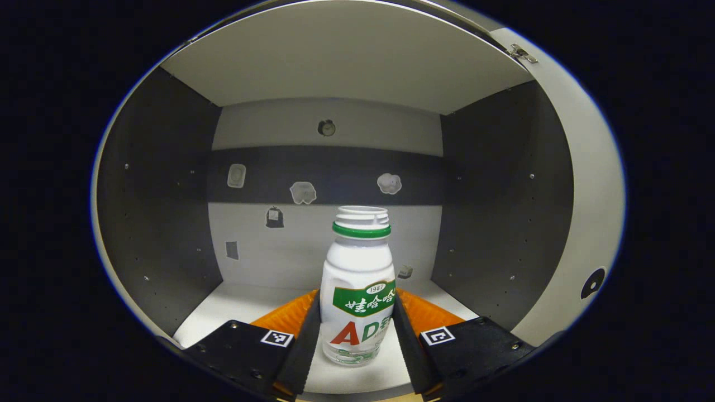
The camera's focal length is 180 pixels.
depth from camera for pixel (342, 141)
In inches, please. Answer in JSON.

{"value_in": 12.5}

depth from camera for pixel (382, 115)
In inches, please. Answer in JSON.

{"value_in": 12.7}

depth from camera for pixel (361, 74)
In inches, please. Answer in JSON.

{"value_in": 8.2}

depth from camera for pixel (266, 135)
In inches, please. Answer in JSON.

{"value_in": 11.4}

